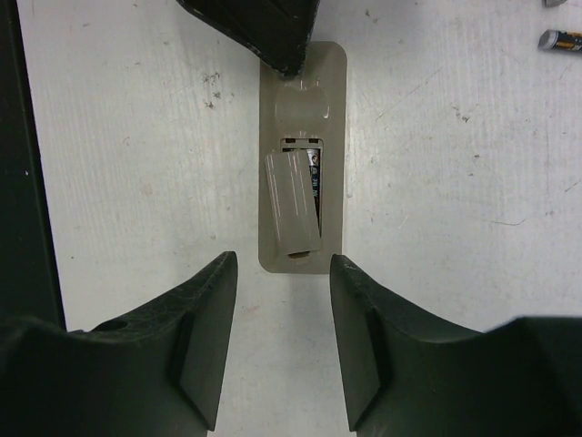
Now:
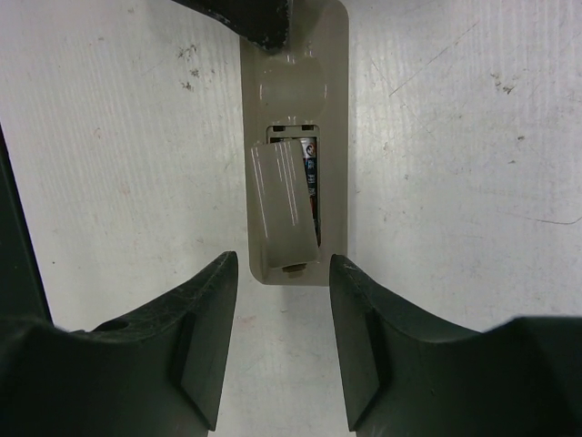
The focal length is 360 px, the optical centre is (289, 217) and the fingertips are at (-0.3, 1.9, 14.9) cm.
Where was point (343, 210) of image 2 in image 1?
[340, 210]
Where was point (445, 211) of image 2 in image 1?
[420, 214]
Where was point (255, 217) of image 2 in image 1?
[267, 212]
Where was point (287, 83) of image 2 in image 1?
[298, 105]
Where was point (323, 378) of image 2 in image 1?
[318, 363]
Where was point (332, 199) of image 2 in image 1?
[331, 201]
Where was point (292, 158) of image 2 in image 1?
[300, 165]
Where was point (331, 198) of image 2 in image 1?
[330, 200]
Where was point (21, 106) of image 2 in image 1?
[58, 117]
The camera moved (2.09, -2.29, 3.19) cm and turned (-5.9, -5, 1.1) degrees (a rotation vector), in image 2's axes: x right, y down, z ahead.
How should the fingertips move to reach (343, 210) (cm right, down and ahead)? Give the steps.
Same point in image 1: (340, 210)
Lens distortion: small
Corrected for the turn = (340, 210) rotated by (5.9, 5, -1.1) degrees = (373, 171)
Shift in y = 171 - 210 = -39 px
Pixels from centre = 171 - 217 = -46 px
Depth = (focal length * move down - pixels from centre * move ahead) / shift = (360 * (-2.29) - (-46) * 3.19) / (-39) = (-824.4 - (-146.74)) / (-39) = -677.66 / (-39) = 17.4 cm
Right of the camera = (x - centre x) * depth / focal length = (343 - 289) * 17.4 / 360 = 2.6 cm
Down from the camera = (y - centre y) * depth / focal length = (210 - 217) * 17.4 / 360 = -0.3 cm
From the fingertips = (right, down, depth) - fingertips = (2.6, -0.3, 17.4) - (-0.3, 1.9, 14.9) = (2.9, -2.2, 2.5) cm
Between the fingers? no
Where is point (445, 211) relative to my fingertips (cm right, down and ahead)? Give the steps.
Same point in image 1: (420, 214)
Lens distortion: small
Corrected for the turn = (420, 214) rotated by (5.9, 5, -1.1) degrees = (457, 173)
Shift in y = 173 - 211 = -38 px
Pixels from centre = 173 - 217 = -44 px
Depth = (focal length * move down - pixels from centre * move ahead) / shift = (360 * (-2.29) - (-44) * 3.19) / (-38) = (-824.4 - (-140.36)) / (-38) = -684.04 / (-38) = 18.0 cm
Right of the camera = (x - centre x) * depth / focal length = (445 - 289) * 18.0 / 360 = 7.8 cm
Down from the camera = (y - centre y) * depth / focal length = (211 - 217) * 18.0 / 360 = -0.3 cm
From the fingertips = (right, down, depth) - fingertips = (7.8, -0.3, 18.0) - (-0.3, 1.9, 14.9) = (8.1, -2.2, 3.1) cm
Between the fingers? no
